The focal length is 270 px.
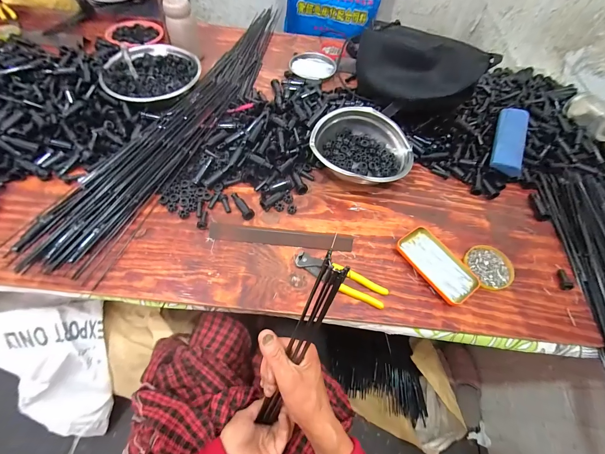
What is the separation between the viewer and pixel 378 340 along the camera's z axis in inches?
40.98

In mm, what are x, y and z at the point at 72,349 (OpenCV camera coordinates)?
(-647, 344, 766)

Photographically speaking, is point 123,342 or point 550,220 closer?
point 550,220

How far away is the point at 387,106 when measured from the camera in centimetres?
63.0

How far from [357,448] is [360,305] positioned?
201 mm

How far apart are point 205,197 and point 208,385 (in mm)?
355

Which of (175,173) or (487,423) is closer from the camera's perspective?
(175,173)

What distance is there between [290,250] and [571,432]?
3.004 ft

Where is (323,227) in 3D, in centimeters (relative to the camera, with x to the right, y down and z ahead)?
(4.2, 0.2, 54.0)

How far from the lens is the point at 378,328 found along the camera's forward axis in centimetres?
47.6

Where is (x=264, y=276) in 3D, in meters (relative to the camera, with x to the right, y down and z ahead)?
(-0.067, 0.086, 0.478)

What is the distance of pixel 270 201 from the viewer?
543mm

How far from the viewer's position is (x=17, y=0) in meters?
1.46

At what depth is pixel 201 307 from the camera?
474 mm

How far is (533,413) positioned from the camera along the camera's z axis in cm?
84.0

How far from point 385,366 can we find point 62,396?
108.3 centimetres

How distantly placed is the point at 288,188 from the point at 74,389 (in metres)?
0.94

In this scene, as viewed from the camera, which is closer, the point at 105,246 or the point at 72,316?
the point at 105,246

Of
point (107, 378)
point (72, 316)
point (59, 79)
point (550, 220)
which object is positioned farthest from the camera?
point (107, 378)

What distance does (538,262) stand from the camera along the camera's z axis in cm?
52.9

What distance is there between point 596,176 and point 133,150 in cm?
101.7

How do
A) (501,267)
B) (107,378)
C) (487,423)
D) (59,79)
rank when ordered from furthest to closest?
1. (487,423)
2. (107,378)
3. (59,79)
4. (501,267)

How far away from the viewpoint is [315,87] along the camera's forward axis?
2.464 feet
